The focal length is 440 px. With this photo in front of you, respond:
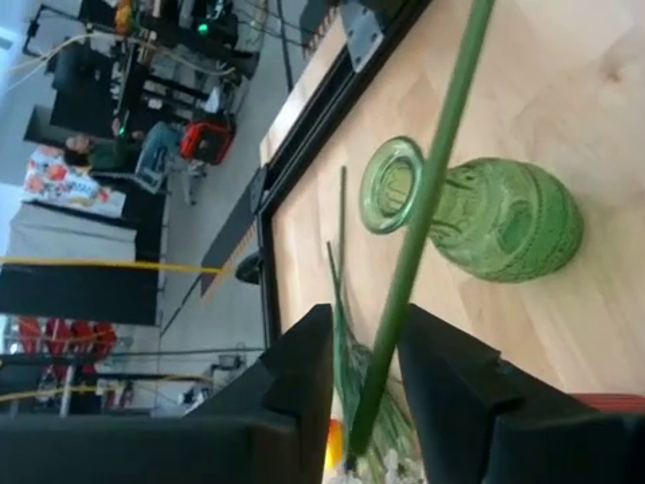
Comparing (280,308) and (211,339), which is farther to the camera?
(211,339)

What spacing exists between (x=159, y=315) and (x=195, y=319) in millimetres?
978

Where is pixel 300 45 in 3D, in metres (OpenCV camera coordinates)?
(-0.164, -1.478, 3.280)

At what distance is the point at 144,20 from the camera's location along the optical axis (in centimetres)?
413.2

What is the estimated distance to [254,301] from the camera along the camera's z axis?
3.126 meters

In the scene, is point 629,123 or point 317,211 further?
point 317,211

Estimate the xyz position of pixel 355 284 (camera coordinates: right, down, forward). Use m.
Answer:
(0.036, 0.046, 0.470)

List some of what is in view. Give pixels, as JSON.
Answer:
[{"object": "green stem", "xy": [418, 217]}]

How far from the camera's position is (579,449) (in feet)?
0.139

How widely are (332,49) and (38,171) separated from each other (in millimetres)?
4994

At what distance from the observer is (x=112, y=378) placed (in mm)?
2989

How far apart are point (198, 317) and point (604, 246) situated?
435.2 cm

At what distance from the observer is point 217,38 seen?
447.2cm

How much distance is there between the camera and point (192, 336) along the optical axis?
172.35 inches

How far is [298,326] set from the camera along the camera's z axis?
0.283ft

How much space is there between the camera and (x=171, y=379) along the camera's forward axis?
3533 millimetres

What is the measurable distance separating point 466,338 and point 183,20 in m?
5.224
